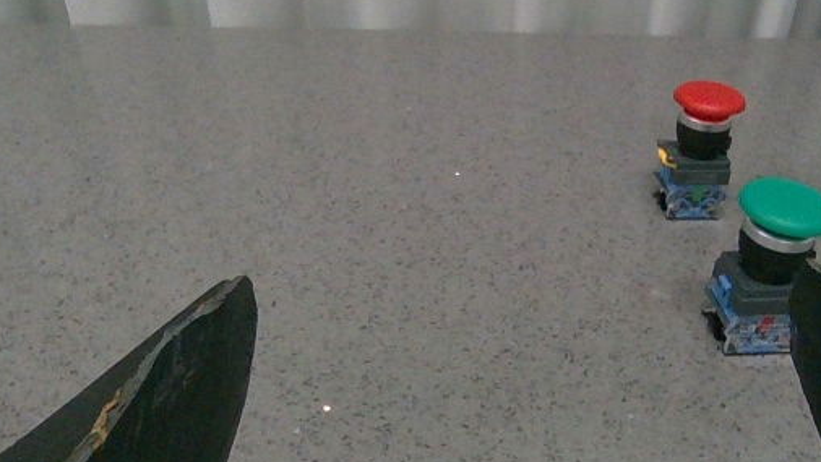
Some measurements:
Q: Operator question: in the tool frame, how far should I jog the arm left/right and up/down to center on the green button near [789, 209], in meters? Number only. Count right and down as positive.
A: (0.131, 0.084)
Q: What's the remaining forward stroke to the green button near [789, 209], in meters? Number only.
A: 0.142
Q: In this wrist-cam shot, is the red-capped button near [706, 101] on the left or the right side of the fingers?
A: right
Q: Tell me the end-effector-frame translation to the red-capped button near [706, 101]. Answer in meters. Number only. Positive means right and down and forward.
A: (0.131, 0.082, 0.244)
